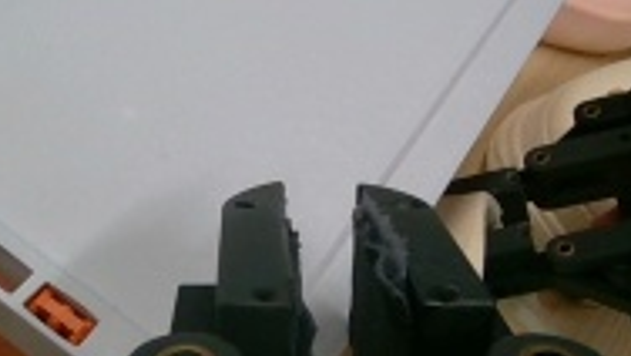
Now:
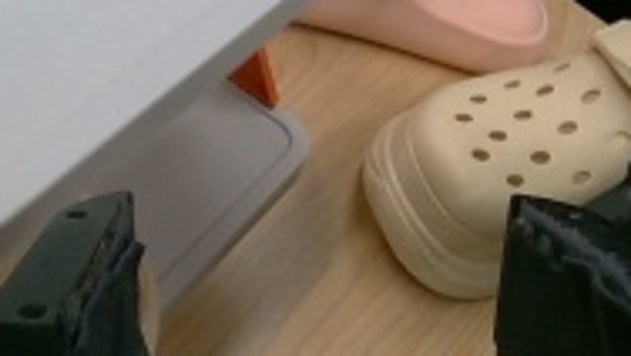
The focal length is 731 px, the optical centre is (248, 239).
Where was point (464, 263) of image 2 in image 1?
hidden
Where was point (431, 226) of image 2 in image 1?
hidden
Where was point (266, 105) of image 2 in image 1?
hidden
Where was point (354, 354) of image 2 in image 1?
out of view
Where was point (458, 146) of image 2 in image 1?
hidden
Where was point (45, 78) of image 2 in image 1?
[313, 181]
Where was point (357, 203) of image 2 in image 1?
hidden
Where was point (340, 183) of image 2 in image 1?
hidden
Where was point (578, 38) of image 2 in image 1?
out of view
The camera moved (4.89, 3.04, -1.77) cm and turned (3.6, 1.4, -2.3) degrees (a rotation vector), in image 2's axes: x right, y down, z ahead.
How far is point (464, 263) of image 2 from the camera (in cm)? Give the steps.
Same point in image 1: hidden, so can't triangulate
Depth by eye: about 33.3 cm
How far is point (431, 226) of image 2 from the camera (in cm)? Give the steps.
Same point in image 1: hidden, so can't triangulate
Depth by eye: about 32.8 cm
